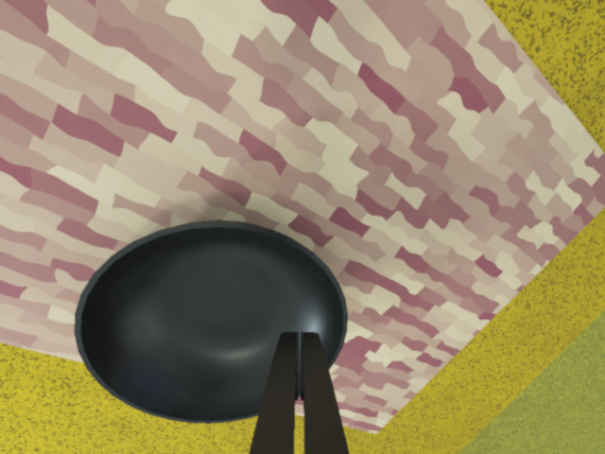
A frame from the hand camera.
Prompt: Could you check if the bowl @ column 203, row 318 is closer to the camera than 30cm? Return JSON.
Response: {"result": true}

Prompt: Find the distance between the spot at pixel column 226, row 362 and the camera. (in cm) No need to be exact. Return JSON.
Response: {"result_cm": 21}

Prompt: Who's closer to the camera, the spot at pixel column 206, row 407 or the spot at pixel column 216, row 199? Return JSON.
Response: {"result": "spot at pixel column 216, row 199"}

Prompt: Estimate the distance that separates the bowl @ column 203, row 318 and the spot at pixel column 526, row 283. (in cm) No need to be exact. Return JSON.
Response: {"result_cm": 28}

Prompt: For the log: distance between the spot at pixel column 216, row 199 and the spot at pixel column 206, row 407 (cm)? No need to be exact. Return JSON.
Response: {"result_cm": 15}

